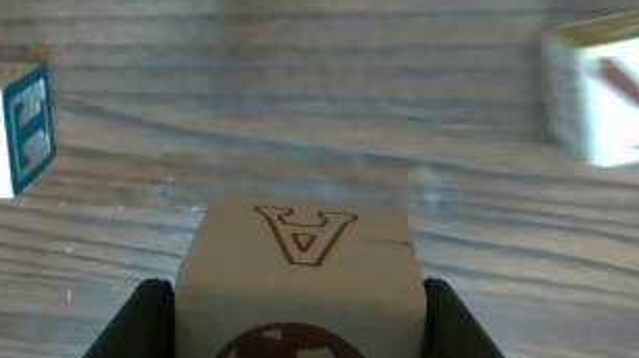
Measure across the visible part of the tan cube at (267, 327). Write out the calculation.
True size ≈ 3.0 cm
Endpoints: (175, 326), (423, 329)
Apparent size = √((423 - 175)² + (329 - 326)²) = 248 px
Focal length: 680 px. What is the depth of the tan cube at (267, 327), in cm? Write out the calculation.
Depth = focal length × true size / apparent size = 680 × 3.0 / 248 = 8.2 cm
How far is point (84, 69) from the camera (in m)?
0.194
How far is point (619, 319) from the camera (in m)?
0.204
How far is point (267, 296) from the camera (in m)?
0.081
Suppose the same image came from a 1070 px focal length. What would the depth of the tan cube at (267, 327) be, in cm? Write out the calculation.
Depth = focal length × true size / apparent size = 1070 × 3.0 / 248 = 12.9 cm
